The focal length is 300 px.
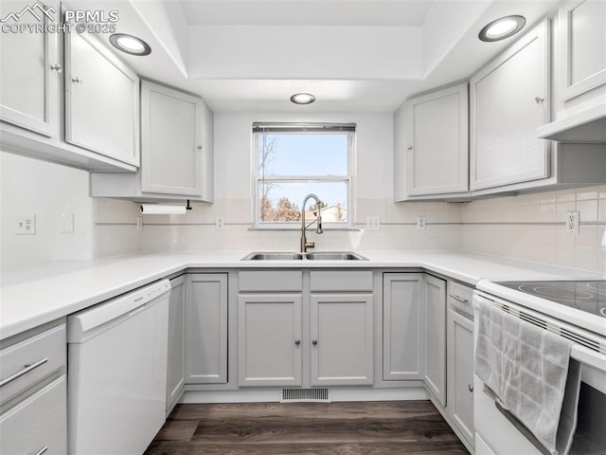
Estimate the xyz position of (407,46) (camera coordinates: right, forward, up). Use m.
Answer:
(0.68, 1.94, 1.18)

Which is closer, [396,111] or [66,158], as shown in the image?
[66,158]

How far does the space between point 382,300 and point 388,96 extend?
1474 millimetres

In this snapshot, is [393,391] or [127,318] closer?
[127,318]

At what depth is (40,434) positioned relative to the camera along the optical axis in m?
0.82

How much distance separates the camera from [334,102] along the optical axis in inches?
91.2

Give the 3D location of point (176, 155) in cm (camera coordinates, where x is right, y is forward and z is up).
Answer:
(-88, 207, 50)

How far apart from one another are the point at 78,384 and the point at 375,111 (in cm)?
252

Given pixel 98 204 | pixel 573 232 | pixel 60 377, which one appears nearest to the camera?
pixel 60 377

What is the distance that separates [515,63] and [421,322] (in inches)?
60.6

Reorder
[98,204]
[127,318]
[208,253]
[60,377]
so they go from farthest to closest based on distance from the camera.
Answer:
[208,253]
[98,204]
[127,318]
[60,377]

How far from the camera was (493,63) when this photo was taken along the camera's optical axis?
1.67 metres

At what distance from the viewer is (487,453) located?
1146mm

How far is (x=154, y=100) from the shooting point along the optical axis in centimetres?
195

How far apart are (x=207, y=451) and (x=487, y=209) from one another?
237 cm

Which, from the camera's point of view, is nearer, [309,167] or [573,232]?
[573,232]

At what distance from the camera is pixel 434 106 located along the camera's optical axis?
209 cm

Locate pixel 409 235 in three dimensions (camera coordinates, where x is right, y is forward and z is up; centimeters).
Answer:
(92, 257, -7)

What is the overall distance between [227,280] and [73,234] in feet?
3.26

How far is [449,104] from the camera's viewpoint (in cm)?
201

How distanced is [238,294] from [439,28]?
199 centimetres

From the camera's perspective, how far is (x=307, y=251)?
8.11 ft

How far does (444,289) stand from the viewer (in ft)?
5.43
